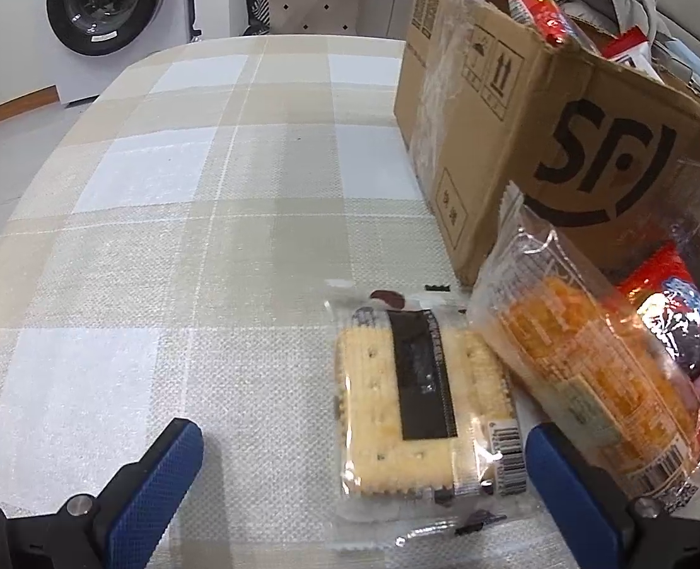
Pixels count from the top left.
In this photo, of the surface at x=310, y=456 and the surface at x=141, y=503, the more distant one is the surface at x=310, y=456.
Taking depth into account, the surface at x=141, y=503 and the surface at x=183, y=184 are 7.5 inches apart.
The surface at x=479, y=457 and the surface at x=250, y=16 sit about 99.5 inches from each other.
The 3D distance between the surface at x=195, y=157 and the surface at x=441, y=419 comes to 8.7 inches.
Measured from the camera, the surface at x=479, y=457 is 4.4 inches away.
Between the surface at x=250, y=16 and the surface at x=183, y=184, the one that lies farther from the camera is the surface at x=250, y=16.
